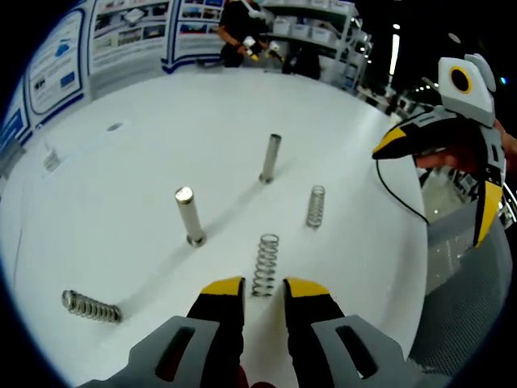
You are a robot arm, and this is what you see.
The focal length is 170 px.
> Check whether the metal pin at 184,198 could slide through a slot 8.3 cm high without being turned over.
Yes
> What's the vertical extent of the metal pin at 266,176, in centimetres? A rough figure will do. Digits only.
6
